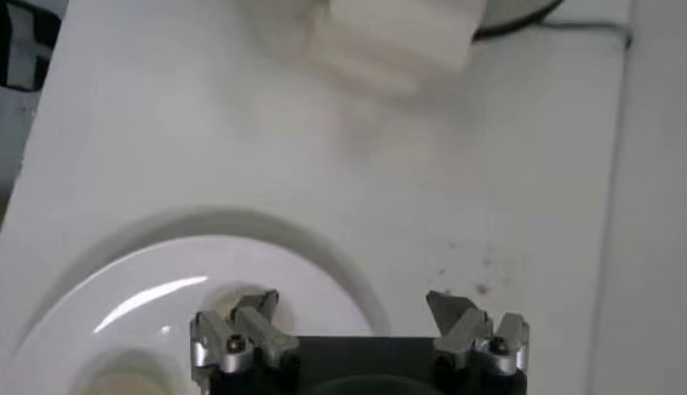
Checking: how far is the surface at (x=330, y=302) from the plate at (x=187, y=284)? Give it in centimetres. Tell me briefly.
Around 12.7 centimeters, point to point.
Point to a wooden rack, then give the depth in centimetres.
I can't find the wooden rack in this picture.
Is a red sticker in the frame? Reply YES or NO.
NO.
